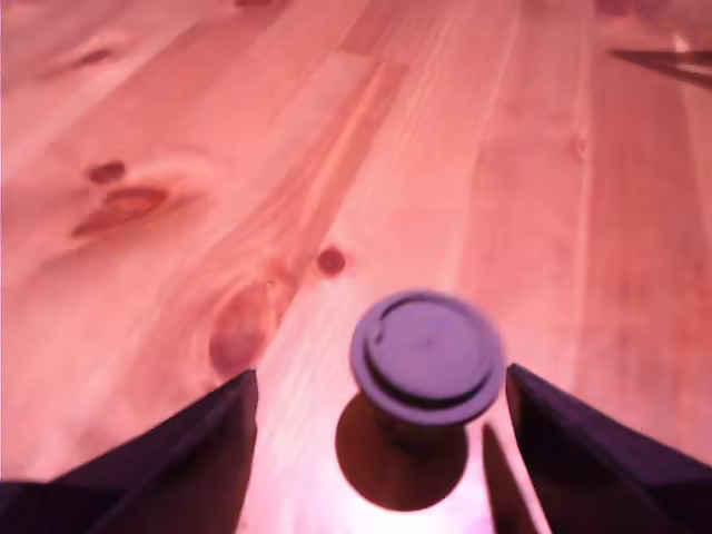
For the upright coffee capsule near <426, 354> versus the surface at <664, 486>, the deeper object is the upright coffee capsule near <426, 354>.
The surface at <524, 89> appears at a camera distance of 26.2cm.
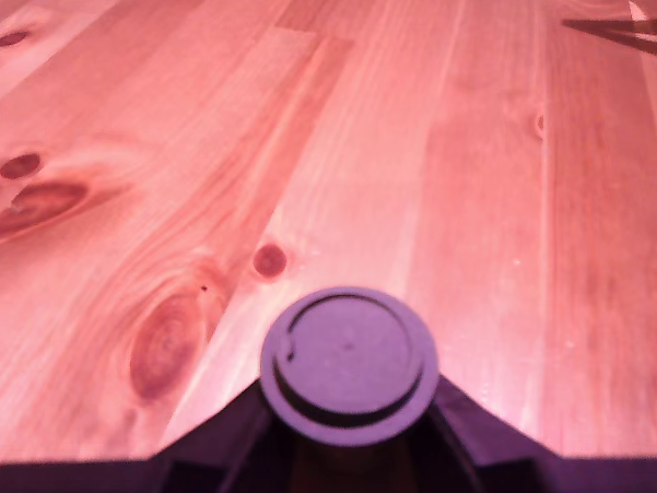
For the counter near <194, 153> versus the coffee capsule near <349, 360>, the deeper object is the counter.
The surface at <624, 167> appears at a camera distance of 19.5cm.
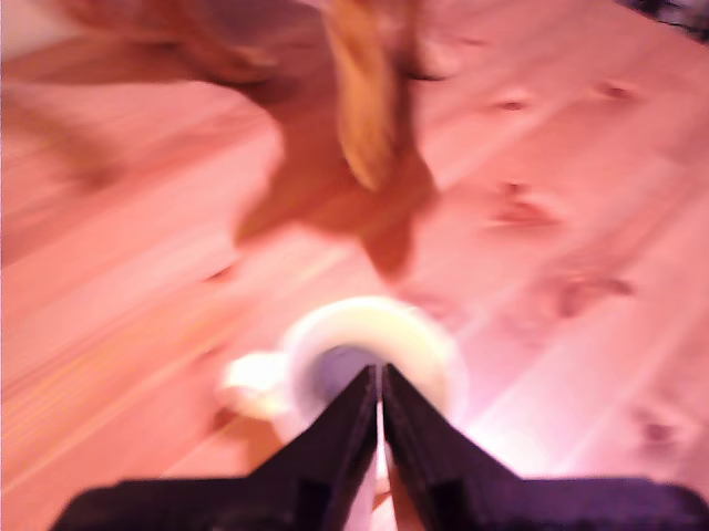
For the cup near <370, 333> versus the surface at <213, 61>, the deeper object is the surface at <213, 61>.
The surface at <136, 141> appears at a camera distance of 41.2cm.
